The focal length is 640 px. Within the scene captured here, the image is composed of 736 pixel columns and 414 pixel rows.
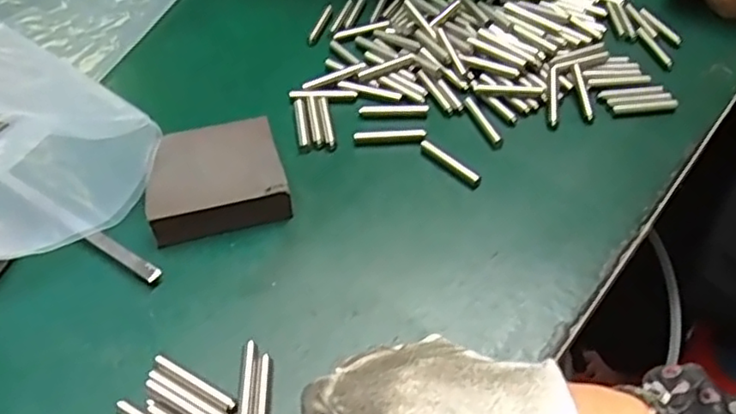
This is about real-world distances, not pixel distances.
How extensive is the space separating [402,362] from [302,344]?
8.0 centimetres

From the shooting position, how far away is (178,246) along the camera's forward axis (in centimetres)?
37.6

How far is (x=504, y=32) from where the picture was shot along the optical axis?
1.610 ft

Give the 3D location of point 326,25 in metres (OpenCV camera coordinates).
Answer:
(-0.034, -0.148, 0.524)

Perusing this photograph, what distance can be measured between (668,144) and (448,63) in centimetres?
16.5

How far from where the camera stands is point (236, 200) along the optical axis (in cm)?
36.8

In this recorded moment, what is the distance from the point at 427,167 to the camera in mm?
426

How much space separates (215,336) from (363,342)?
77mm

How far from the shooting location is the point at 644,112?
45.9 centimetres

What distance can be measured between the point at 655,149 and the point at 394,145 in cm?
18.1

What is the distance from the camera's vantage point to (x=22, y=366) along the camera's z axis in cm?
33.1

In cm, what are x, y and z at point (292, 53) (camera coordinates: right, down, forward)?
(-6.0, -12.1, 50.6)

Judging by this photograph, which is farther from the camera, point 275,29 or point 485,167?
point 275,29

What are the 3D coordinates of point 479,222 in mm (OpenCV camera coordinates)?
(69, 9, 396)

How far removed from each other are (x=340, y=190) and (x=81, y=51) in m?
0.250

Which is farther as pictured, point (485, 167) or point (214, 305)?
point (485, 167)

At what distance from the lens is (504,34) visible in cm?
48.9

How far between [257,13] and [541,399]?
0.417m

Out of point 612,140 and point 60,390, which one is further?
point 612,140

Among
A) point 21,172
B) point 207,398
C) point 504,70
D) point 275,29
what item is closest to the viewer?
point 207,398

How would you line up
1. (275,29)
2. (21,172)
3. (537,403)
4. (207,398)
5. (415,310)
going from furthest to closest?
(275,29)
(21,172)
(415,310)
(207,398)
(537,403)

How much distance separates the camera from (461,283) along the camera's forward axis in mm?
360

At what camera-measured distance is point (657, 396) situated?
0.263m
